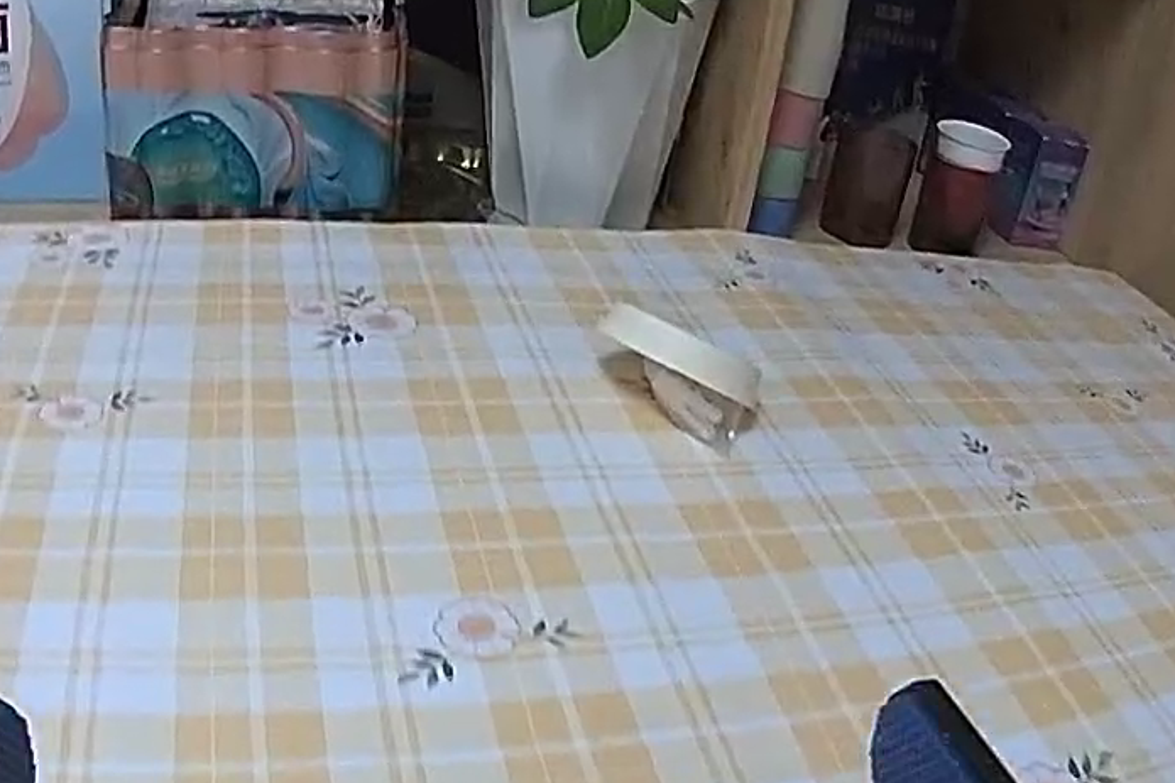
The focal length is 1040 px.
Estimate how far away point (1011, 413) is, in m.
0.554
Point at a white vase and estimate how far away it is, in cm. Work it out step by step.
Location: (579, 129)
Opposite edges: (489, 98), (681, 116)
Span in pixels = sqrt((681 - 489)**2 + (116 - 98)**2) = 193 px
Real span ~ 13.7 cm
Depth = focal length * real span / span in pixels = 1040 * 13.7 / 193 = 73.8 cm
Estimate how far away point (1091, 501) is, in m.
0.484
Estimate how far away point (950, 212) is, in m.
0.794
